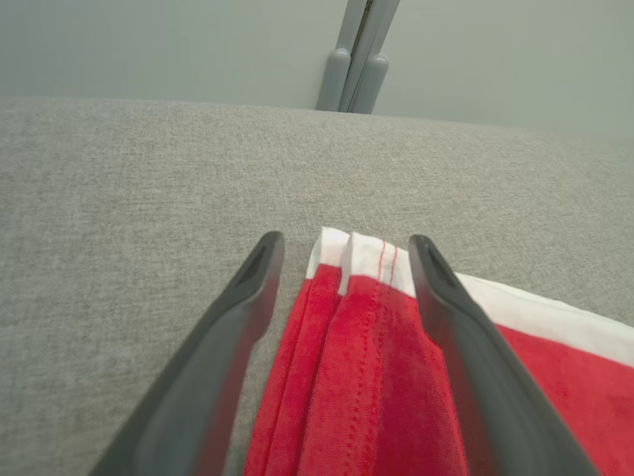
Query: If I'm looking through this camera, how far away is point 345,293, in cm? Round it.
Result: Around 12 centimetres.
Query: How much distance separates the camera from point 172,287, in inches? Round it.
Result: Its depth is about 4 inches.
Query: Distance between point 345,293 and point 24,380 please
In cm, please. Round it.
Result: That's roughly 10 centimetres.
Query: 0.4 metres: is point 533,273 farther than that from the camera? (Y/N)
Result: N
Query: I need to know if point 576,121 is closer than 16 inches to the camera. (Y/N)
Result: N
